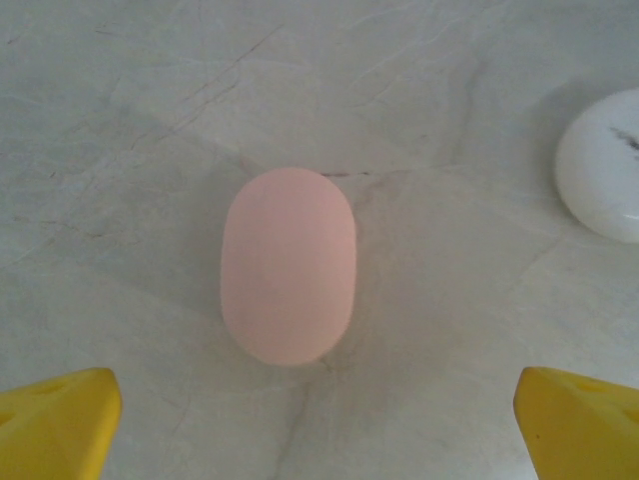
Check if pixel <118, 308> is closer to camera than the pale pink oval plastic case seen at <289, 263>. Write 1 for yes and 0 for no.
0
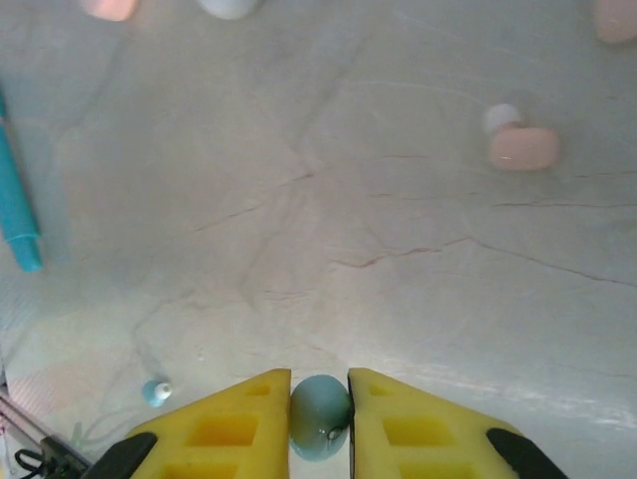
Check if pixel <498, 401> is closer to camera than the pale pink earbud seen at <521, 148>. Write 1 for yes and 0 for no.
0
